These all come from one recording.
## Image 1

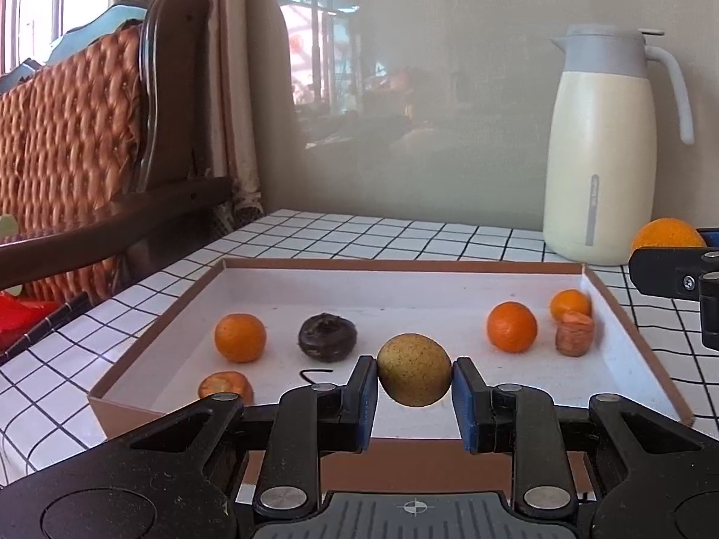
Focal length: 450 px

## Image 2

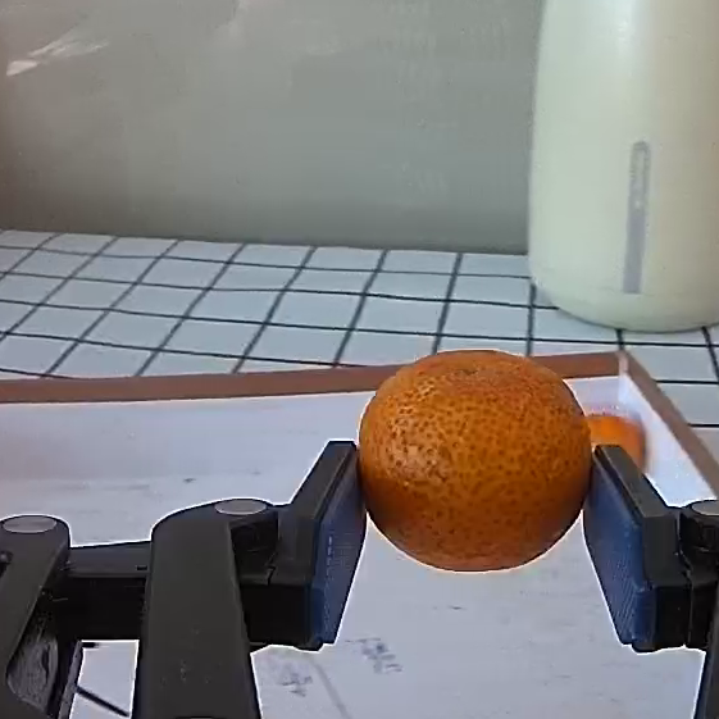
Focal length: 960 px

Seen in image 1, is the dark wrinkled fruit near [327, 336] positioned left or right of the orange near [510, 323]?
left
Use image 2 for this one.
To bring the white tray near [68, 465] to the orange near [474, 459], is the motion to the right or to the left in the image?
right
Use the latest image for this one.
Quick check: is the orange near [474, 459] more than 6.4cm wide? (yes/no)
no
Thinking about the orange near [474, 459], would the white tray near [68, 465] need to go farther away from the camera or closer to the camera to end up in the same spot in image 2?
closer
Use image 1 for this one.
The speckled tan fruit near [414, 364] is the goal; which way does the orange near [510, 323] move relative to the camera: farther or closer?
closer
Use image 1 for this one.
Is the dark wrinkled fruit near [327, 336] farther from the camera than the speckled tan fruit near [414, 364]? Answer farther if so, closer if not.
farther
